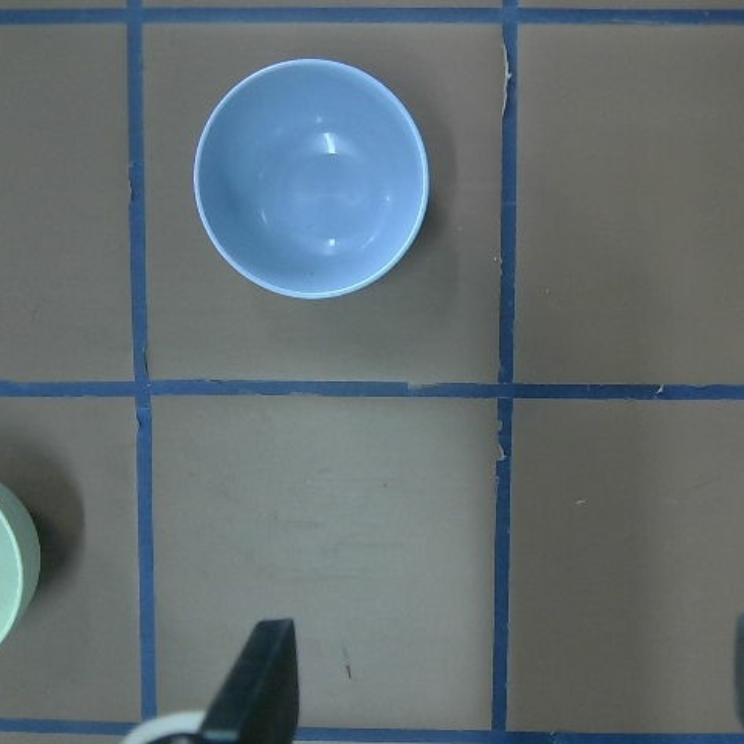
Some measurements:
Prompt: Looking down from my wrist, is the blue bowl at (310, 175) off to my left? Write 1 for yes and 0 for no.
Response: 1

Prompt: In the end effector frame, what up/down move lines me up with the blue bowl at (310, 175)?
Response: Up: 0.15 meters.

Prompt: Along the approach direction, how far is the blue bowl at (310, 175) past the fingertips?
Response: ~0.31 meters.

